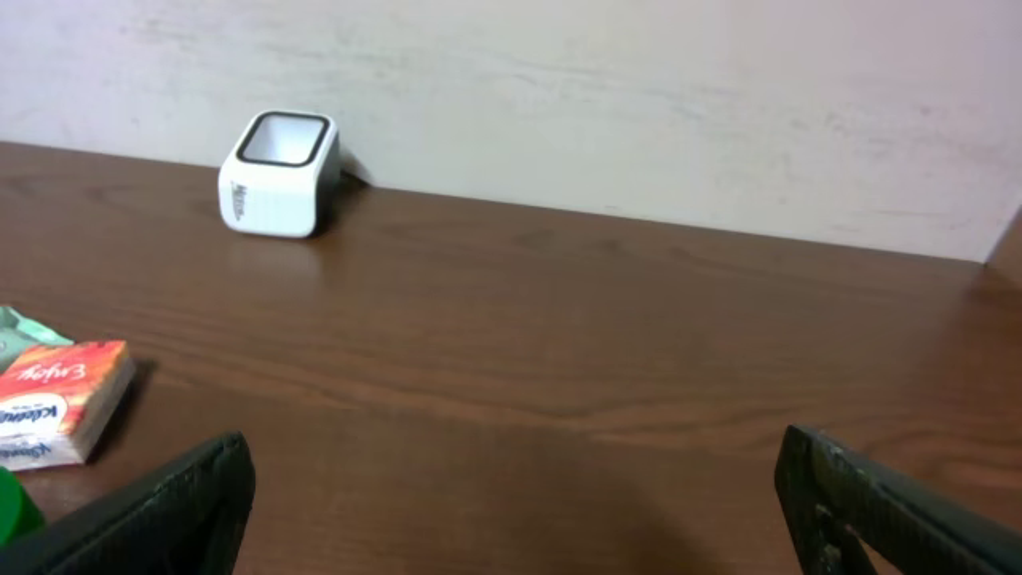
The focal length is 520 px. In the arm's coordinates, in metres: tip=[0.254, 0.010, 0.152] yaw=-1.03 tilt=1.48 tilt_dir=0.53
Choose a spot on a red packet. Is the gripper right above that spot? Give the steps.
Red packet: at (61, 382)
Going straight down, the gripper lands: below the picture
Error right in the picture ≈ -0.225 m
Error up in the picture ≈ 0.141 m
Picture right, in the arm's axes = (cos(yaw), sin(yaw)) = (cos(-1.03), sin(-1.03)) = (0.515, -0.857)
Picture up, in the arm's axes = (-sin(yaw), cos(yaw)) = (0.857, 0.515)
Move = error right × picture right + error up × picture up = -0.225 × (0.515, -0.857) + 0.141 × (0.857, 0.515) = (0.005, 0.265) m
Goal = tip + move = (0.254, 0.010) + (0.005, 0.265) = (0.259, 0.275) m
Length of the move = √(0.005² + 0.265²) = 0.265 m
Lined up (within 0.02 m)? 0.265 ≥ 0.02, so no
